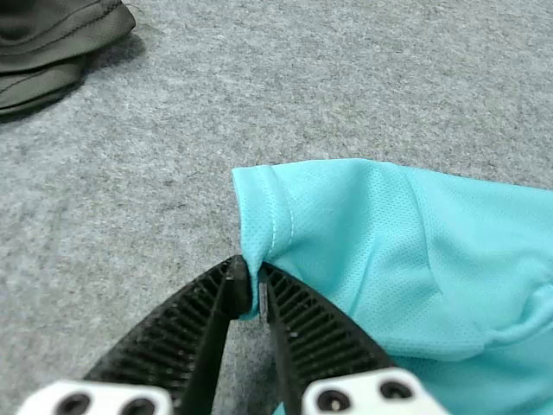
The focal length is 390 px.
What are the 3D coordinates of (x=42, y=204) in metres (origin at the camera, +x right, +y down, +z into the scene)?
(-0.104, 0.000, 0.185)

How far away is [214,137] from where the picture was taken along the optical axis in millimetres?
210

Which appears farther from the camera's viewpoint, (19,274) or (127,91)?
(127,91)

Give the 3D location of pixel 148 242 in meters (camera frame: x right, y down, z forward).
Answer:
(-0.052, 0.017, 0.175)

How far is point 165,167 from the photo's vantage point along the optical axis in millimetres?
198

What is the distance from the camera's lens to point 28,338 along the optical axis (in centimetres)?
15.1

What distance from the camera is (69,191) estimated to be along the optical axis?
0.620 ft

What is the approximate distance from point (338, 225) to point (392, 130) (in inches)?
3.84

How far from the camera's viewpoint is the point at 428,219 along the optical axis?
0.508ft

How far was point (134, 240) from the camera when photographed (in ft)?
0.57

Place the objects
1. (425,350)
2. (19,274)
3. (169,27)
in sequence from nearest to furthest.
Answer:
(425,350) < (19,274) < (169,27)

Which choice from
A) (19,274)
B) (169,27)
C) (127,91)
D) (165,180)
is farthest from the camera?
(169,27)

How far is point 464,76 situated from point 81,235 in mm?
233

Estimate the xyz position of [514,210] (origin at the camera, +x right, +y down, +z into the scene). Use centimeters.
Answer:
(10.6, 0.3, 16.7)

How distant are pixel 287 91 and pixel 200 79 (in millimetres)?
52

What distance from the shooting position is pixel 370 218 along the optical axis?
5.91 inches

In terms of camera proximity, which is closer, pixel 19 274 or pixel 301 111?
pixel 19 274

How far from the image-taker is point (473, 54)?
0.26 metres

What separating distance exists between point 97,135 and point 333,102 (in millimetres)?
131

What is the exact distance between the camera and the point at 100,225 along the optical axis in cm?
17.9

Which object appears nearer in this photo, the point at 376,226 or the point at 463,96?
the point at 376,226

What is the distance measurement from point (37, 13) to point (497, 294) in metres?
0.25

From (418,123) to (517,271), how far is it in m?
0.10
